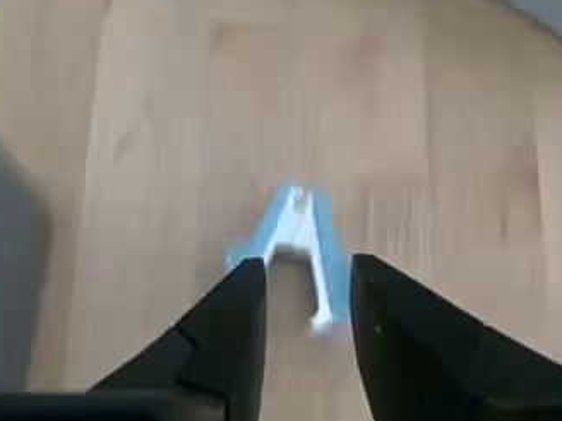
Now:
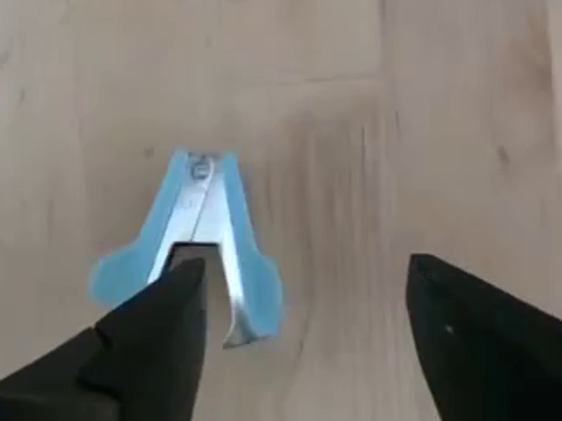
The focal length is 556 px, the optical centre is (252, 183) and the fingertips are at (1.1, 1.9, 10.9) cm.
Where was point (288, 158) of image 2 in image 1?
[355, 208]
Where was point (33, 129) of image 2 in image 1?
[164, 158]
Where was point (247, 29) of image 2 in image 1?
[334, 115]
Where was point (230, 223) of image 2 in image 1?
[319, 240]
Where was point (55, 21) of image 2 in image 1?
[195, 85]
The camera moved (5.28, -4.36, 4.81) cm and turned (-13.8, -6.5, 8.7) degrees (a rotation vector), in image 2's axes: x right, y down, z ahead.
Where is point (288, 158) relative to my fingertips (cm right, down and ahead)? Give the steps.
In image 1: (355, 208)
Lens distortion: small
Corrected for the turn = (355, 208) rotated by (13.8, 6.5, -8.7) degrees = (417, 50)
Disparity in x = 417 − 288 = 129 px
Pixels from centre = 417 − 252 = 165 px
Depth = (focal length × move right − pixels from centre × move ahead) ÷ disparity = (556 × 5.28 − 165 × 4.81) ÷ 129 = (2935.68 − 793.65) ÷ 129 = 2142.03 ÷ 129 = 16.6 cm
Right of the camera = (x − centre x) × depth ÷ focal length = (288 − 252) × 16.6 ÷ 556 = 1.1 cm
Down from the camera = (y − centre y) × depth ÷ focal length = (158 − 183) × 16.6 ÷ 556 = -0.7 cm
Offset = (right, down, depth) − fingertips = (1.1, -0.7, 16.6) − (1.1, 1.9, 10.9) = (0.0, -2.6, 5.7) cm
Between the fingers? no
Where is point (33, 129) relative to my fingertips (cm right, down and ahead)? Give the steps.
In image 1: (164, 158)
Lens distortion: small
Corrected for the turn = (164, 158) rotated by (13.8, 6.5, -8.7) degrees = (213, 31)
Disparity in x = 213 − 33 = 180 px
Pixels from centre = 213 − 252 = -39 px
Depth = (focal length × move right − pixels from centre × move ahead) ÷ disparity = (556 × 5.28 − (-39) × 4.81) ÷ 180 = (2935.68 − (-187.59)) ÷ 180 = 3123.27 ÷ 180 = 17.4 cm
Right of the camera = (x − centre x) × depth ÷ focal length = (33 − 252) × 17.4 ÷ 556 = -6.9 cm
Down from the camera = (y − centre y) × depth ÷ focal length = (129 − 183) × 17.4 ÷ 556 = -1.7 cm
Offset = (right, down, depth) − fingertips = (-6.9, -1.7, 17.4) − (1.1, 1.9, 10.9) = (-8.0, -3.6, 6.5) cm
Between the fingers? no
